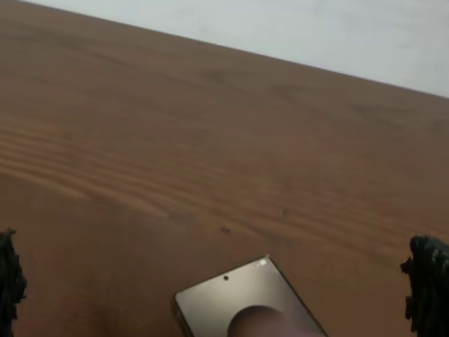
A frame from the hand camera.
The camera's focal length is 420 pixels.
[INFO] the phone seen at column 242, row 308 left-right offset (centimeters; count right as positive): 1
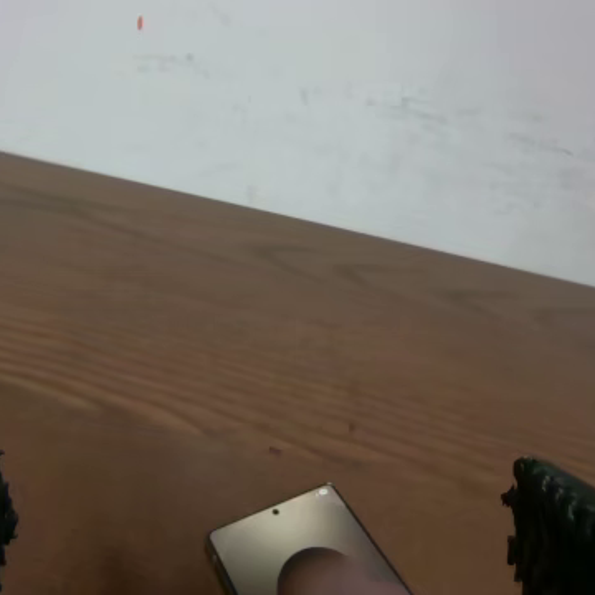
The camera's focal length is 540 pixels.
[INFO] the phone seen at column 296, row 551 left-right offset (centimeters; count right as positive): 1
